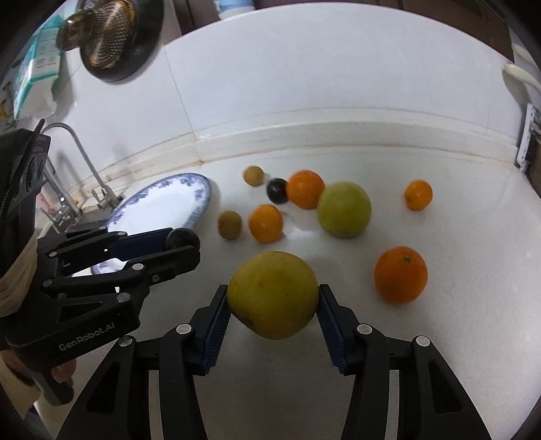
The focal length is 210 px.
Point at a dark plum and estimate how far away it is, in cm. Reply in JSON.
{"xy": [180, 237], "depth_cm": 14.4}
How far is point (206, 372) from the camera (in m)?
0.064
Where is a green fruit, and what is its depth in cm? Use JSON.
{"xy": [343, 209], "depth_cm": 15.7}
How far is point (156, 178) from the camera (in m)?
0.379
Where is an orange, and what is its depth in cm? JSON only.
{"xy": [305, 188], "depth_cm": 19.8}
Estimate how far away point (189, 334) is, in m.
0.071
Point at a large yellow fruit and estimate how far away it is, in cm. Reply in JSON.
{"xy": [273, 293], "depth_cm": 9.3}
